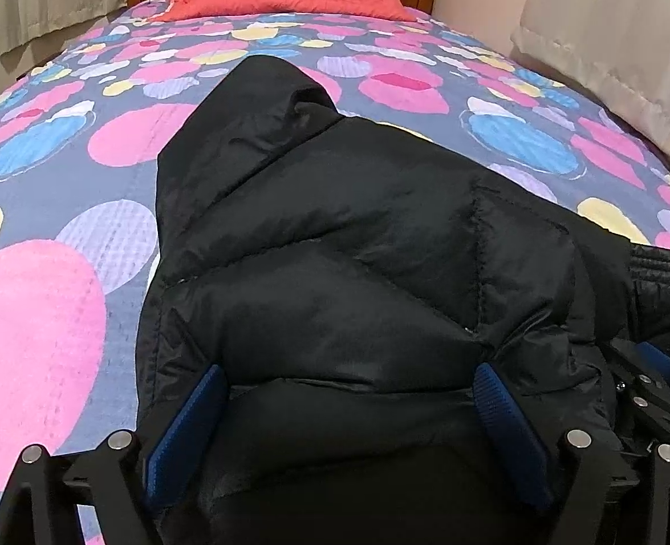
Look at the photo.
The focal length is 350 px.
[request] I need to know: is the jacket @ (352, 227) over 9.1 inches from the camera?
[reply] no
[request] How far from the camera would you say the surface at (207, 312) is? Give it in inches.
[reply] about 4.2 inches
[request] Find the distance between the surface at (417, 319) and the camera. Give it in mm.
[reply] about 103 millimetres
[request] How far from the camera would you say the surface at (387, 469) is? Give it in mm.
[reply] about 85 millimetres
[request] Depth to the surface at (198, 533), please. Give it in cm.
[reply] about 7.4 centimetres
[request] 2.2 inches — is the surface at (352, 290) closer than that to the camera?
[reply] no
